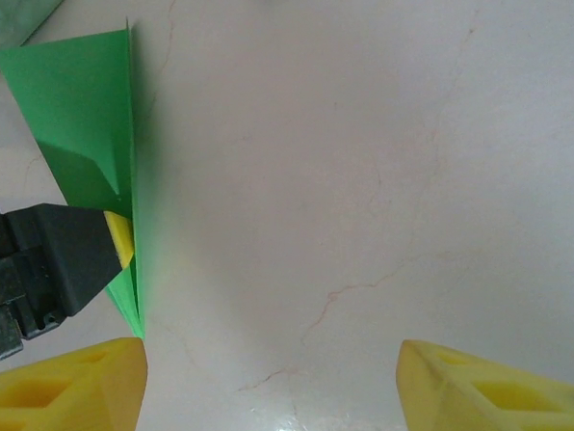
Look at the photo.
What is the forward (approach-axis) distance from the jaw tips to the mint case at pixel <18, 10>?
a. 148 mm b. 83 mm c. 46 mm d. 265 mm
d
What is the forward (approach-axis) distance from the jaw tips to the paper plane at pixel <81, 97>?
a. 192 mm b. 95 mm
a
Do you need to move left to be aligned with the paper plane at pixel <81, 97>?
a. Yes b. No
a
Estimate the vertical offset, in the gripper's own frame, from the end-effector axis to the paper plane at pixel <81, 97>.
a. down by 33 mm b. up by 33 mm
b
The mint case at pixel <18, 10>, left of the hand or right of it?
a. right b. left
b
